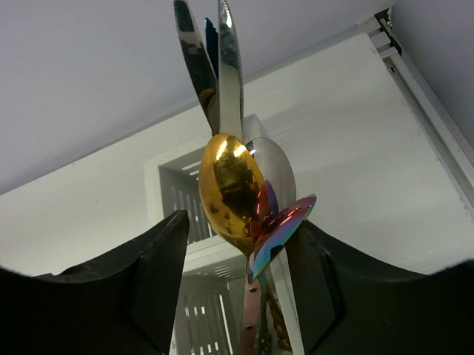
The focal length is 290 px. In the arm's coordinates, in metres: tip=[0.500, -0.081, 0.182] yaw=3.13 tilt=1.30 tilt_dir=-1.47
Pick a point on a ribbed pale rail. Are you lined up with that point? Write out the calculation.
Ribbed pale rail: pixel (418, 74)
Spot straight below the gripper: (234, 217)
Error right in the image ≈ 0.158 m
Error up in the image ≈ 0.217 m
Image right, in the arm's axes = (cos(yaw), sin(yaw)) = (cos(3.13), sin(3.13)) = (-1.000, 0.012)
Image up, in the arm's axes = (-sin(yaw), cos(yaw)) = (-0.012, -1.000)
Move = error right * image right + error up * image up = 0.158 * (-1.000, 0.012) + 0.217 * (-0.012, -1.000) = (-0.161, -0.215) m
Target = tip + move = (0.500, -0.081) + (-0.161, -0.215) = (0.339, -0.296) m
Distance to move = sqrt((-0.161)^2 + (-0.215)^2) = 0.269 m
Lined up (within 0.02 m)? 0.269 >= 0.02, so no
